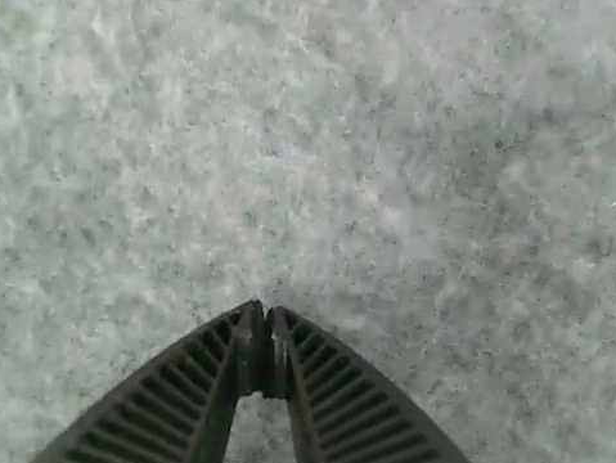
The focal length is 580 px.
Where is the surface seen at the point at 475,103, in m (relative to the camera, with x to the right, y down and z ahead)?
(0.043, -0.033, 0.150)

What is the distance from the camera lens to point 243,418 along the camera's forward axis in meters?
0.14

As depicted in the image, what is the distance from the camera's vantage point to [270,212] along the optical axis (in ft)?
0.46

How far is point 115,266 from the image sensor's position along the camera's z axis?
13.1cm

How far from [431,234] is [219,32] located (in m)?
0.07

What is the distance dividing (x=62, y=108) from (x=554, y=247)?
12.5cm

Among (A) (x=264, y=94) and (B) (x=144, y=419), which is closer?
(B) (x=144, y=419)

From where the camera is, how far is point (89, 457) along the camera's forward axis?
82 mm

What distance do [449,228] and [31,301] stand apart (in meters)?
0.10

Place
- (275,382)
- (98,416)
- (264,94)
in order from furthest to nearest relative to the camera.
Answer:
1. (264,94)
2. (275,382)
3. (98,416)

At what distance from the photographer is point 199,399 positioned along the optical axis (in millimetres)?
99

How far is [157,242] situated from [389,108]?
6.6 cm

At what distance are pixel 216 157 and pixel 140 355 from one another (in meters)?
0.05

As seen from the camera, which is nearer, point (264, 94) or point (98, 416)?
point (98, 416)

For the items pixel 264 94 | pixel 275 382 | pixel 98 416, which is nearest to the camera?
pixel 98 416

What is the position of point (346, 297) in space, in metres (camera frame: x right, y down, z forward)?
(0.009, 0.016, 0.141)

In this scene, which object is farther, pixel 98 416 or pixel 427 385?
pixel 427 385

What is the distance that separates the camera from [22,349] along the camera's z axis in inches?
5.00

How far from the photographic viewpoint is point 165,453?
0.09 metres

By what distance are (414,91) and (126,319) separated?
3.51 inches

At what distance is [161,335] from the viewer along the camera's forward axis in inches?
5.22

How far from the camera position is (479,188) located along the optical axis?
0.489ft

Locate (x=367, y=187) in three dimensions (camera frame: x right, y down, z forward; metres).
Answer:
(0.015, -0.011, 0.144)
